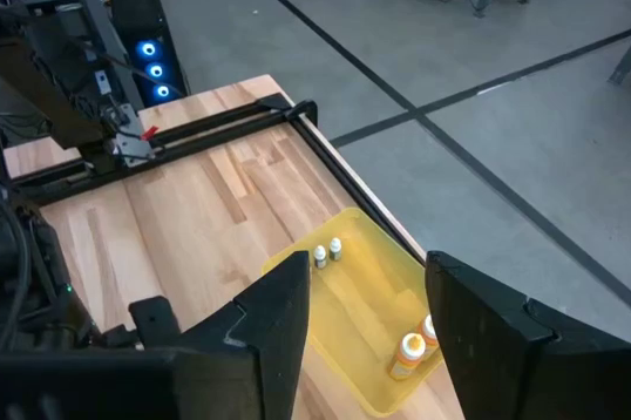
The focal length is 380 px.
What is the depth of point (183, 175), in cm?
72.3
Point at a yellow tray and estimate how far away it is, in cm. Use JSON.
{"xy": [368, 297], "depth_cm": 58.4}
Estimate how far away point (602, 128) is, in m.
2.311
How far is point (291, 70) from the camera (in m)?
2.522
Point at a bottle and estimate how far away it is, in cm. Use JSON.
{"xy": [409, 351], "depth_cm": 44.1}
